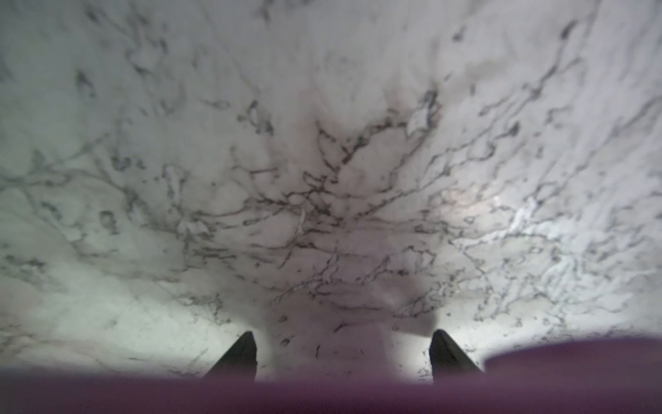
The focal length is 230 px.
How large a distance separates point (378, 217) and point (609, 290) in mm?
88

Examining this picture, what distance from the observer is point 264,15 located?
0.05 metres

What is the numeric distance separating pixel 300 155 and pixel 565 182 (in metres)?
0.07

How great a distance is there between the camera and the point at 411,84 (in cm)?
5.3

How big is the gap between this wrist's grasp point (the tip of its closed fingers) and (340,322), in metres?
0.009

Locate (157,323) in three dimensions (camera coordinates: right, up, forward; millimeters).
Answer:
(-84, -47, 105)

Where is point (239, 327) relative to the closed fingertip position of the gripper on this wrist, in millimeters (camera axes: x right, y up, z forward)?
(-44, 3, 8)

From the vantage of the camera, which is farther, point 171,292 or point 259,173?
point 171,292

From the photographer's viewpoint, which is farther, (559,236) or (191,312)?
(191,312)

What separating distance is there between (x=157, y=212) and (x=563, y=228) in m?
0.12

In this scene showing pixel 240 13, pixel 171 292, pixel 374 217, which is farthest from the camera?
pixel 171 292

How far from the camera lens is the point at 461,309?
89mm

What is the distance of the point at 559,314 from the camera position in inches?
3.50

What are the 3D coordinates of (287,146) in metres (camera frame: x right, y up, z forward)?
(-0.014, 0.016, 0.060)

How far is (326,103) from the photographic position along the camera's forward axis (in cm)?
5.5

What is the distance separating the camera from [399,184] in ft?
0.21

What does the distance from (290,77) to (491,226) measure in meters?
0.07

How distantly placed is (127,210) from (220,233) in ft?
0.10

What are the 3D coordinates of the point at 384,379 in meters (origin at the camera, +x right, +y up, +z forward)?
(0.012, -0.045, 0.066)

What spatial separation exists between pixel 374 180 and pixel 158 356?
14.3 cm

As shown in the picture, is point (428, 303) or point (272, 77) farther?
point (428, 303)

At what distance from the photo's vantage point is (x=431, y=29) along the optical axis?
4.8 centimetres

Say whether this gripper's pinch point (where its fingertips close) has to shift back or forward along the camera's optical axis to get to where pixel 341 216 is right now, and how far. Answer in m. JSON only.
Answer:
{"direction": "back", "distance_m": 0.024}

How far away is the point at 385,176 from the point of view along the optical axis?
0.06m

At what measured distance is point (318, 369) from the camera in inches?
4.30

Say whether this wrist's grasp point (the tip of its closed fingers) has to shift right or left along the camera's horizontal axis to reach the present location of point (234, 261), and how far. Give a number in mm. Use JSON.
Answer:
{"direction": "left", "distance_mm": 37}

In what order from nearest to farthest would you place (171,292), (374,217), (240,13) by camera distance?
1. (240,13)
2. (374,217)
3. (171,292)
